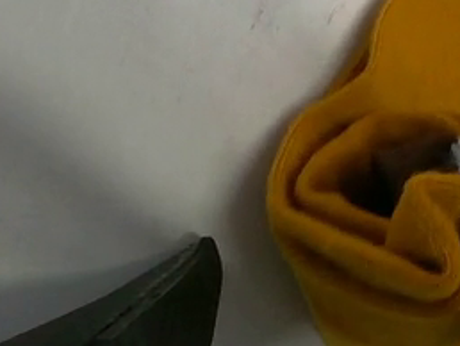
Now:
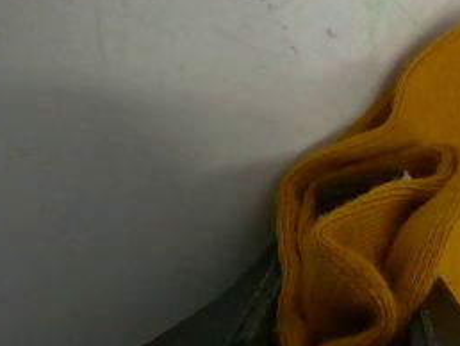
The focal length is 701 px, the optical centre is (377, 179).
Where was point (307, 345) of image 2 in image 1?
moved
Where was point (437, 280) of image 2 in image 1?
on the gripper
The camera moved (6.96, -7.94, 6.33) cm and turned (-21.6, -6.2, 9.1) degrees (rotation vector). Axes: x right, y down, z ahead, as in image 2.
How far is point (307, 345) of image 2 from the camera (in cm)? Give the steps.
In image 1: it moved, so can't triangulate
Depth ≈ 12.3 cm
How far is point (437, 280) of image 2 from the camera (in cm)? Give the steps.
In image 1: it moves with the camera, so can't triangulate
Depth ≈ 12.2 cm
